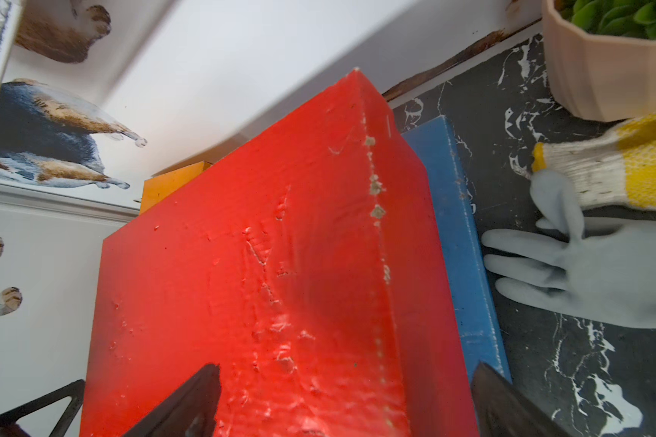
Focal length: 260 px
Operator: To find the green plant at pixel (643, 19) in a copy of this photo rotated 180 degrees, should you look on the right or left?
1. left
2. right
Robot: 1. left
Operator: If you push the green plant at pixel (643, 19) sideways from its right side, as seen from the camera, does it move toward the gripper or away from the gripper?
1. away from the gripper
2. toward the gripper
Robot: 2. toward the gripper
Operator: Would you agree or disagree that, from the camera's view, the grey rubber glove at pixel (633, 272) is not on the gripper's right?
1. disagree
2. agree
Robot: 1. disagree
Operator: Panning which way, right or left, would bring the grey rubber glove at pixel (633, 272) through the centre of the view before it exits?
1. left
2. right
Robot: 2. right
